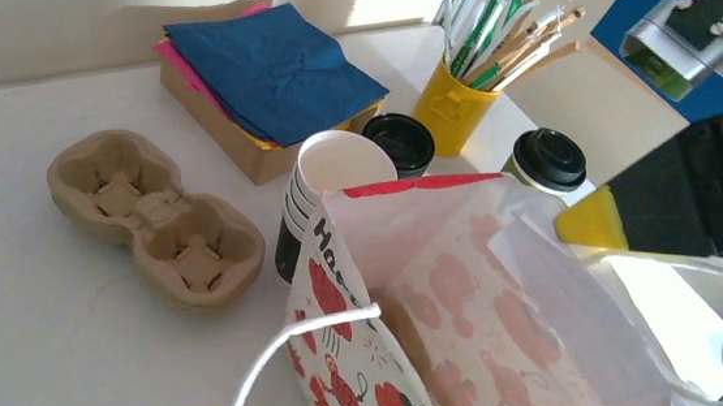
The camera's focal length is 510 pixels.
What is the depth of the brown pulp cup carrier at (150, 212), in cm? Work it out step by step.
True span: about 21.5 cm
Edges: (71, 147), (245, 290)
Span in pixels = sqrt((245 - 71)^2 + (290 - 147)^2) = 225 px
Distance = focal length * true span / span in pixels = 510 * 21.5 / 225 = 48.7 cm
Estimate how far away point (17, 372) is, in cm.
42.7
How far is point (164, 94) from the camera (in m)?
0.651
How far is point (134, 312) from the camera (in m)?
0.482
